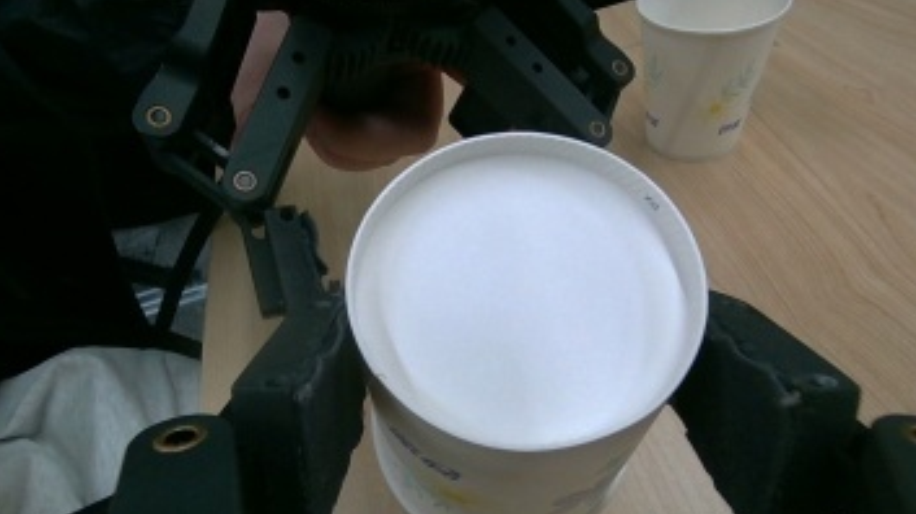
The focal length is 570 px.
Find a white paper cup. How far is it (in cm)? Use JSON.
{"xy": [528, 292], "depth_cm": 8.7}
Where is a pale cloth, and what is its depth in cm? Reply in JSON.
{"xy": [24, 458], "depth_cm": 25.9}
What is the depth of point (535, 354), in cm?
8.3
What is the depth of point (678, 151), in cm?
32.2
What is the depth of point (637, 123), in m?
0.35
